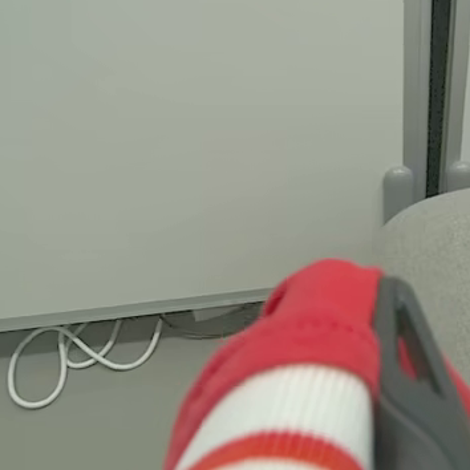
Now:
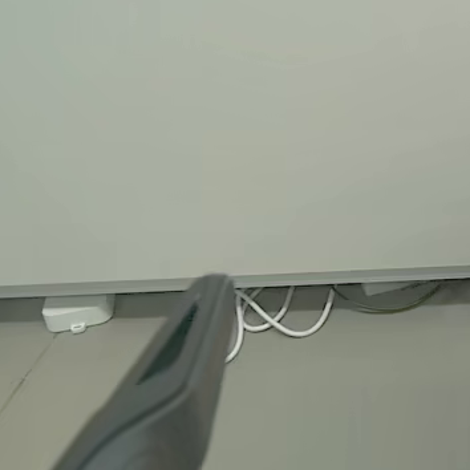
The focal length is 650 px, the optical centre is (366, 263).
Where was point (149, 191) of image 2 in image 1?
out of view
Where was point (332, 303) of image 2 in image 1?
[160, 332]
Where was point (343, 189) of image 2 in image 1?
[156, 219]
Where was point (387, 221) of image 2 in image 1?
[205, 248]
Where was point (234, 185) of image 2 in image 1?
[41, 221]
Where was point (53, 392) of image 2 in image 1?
out of view
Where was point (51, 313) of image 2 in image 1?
out of view
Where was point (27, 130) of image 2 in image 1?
out of view
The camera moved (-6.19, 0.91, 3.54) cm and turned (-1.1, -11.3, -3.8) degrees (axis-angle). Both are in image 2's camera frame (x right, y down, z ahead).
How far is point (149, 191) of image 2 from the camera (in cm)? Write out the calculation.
Same point in image 1: out of view, so can't triangulate
Estimated depth ≈ 79.8 cm
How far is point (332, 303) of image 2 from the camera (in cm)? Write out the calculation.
Same point in image 1: (160, 332)
Lens distortion: small
Corrected for the turn = (160, 332) rotated by (1.1, 11.3, 3.8) degrees = (291, 308)
Shift in x = 291 - 332 = -41 px
Pixels from centre = 291 - 366 = -75 px
Depth = (focal length × move right - pixels from centre × move ahead) / shift = (650 × (-6.19) - (-75) × 3.54) / (-41) = (-4023.5 - (-265.5)) / (-41) = -3758 / (-41) = 91.7 cm
